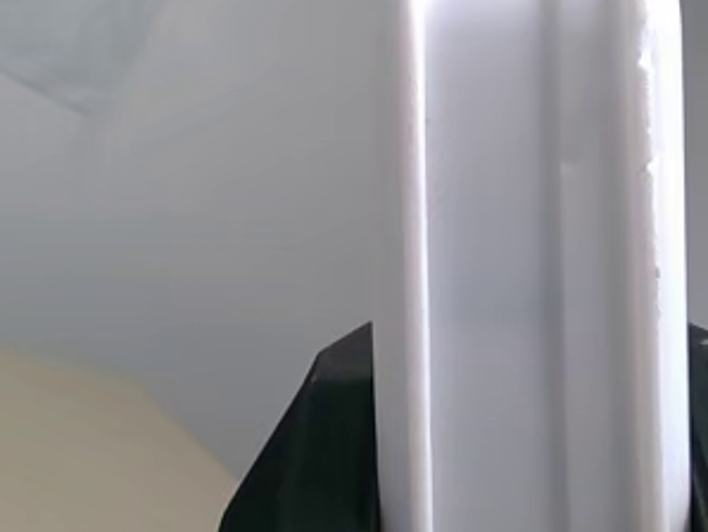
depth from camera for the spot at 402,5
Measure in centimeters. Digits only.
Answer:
8.6
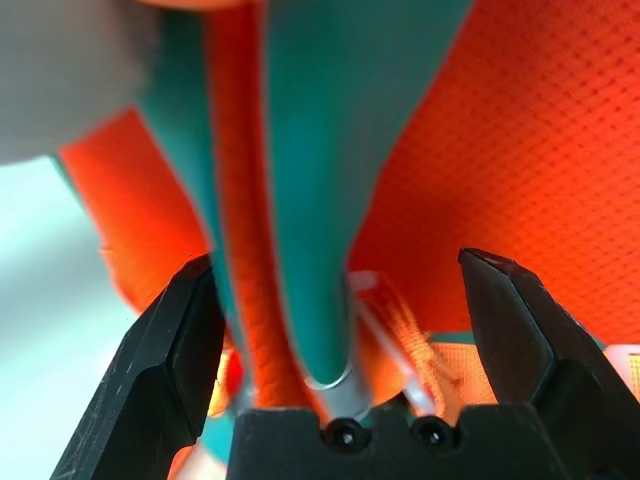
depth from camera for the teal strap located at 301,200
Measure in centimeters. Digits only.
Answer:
7.6
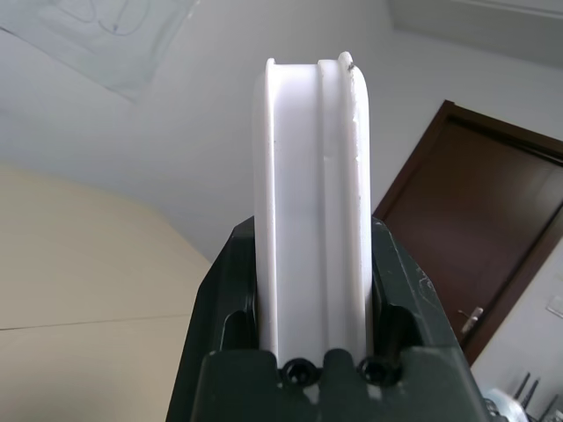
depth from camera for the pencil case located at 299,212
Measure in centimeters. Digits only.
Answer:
8.2
